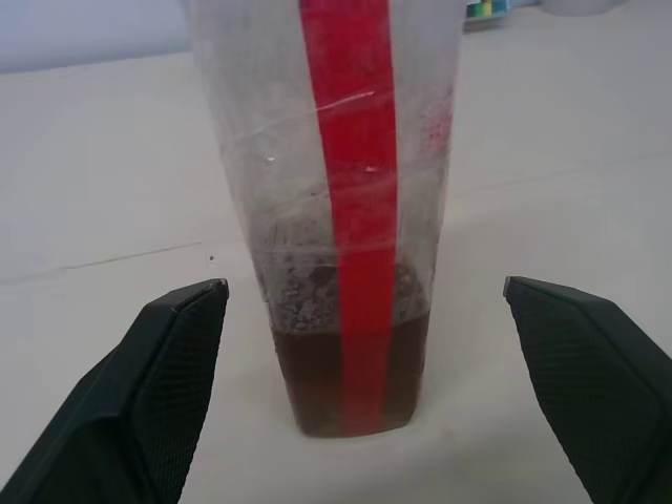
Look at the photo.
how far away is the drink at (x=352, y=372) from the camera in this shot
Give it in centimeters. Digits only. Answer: 11.7
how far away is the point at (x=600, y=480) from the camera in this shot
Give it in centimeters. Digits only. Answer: 6.9
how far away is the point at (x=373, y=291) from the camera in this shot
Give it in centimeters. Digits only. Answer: 10.0
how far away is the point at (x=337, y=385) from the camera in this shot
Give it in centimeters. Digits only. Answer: 12.1
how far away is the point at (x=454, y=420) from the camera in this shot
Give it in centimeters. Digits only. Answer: 14.1
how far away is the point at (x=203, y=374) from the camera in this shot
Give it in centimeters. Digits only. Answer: 8.3
